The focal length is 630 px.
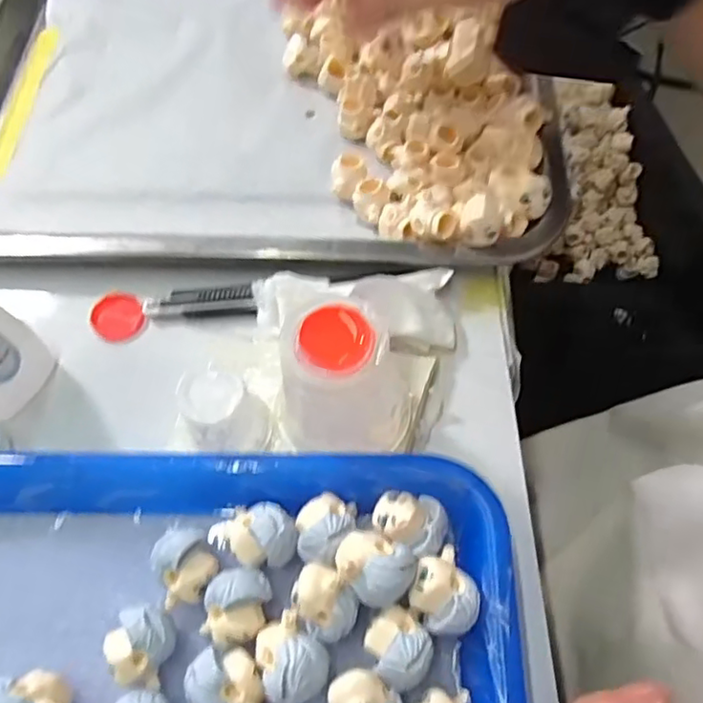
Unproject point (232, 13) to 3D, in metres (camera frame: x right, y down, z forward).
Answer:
(-0.077, -0.217, 0.421)

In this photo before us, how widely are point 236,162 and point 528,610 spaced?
278 mm

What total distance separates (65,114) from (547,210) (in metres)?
0.287

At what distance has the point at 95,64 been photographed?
1.327 ft

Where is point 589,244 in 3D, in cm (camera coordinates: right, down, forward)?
(23.3, -10.4, 62.4)

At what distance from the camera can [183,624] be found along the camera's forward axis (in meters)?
0.236

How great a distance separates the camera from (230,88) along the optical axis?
39.1 centimetres

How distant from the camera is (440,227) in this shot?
310mm

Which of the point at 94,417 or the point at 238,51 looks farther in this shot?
the point at 238,51

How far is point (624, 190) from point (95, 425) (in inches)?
21.89

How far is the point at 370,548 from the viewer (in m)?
0.218

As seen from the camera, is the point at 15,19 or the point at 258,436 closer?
the point at 258,436

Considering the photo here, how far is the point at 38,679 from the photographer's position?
0.213 meters

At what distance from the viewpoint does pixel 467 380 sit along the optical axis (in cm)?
29.1

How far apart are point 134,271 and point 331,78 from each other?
0.542 feet

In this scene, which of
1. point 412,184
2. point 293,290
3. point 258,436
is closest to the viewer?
point 258,436

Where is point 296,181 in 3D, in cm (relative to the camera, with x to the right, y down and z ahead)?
(-3.1, -9.5, 36.2)

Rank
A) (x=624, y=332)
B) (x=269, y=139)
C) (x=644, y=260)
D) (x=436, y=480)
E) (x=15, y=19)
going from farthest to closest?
(x=644, y=260), (x=624, y=332), (x=15, y=19), (x=269, y=139), (x=436, y=480)

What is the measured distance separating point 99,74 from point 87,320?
0.581 feet

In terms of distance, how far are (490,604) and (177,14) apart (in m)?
0.403

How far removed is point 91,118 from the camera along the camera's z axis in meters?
0.381

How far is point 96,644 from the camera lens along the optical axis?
23.4cm

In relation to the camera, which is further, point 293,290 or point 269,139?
point 269,139
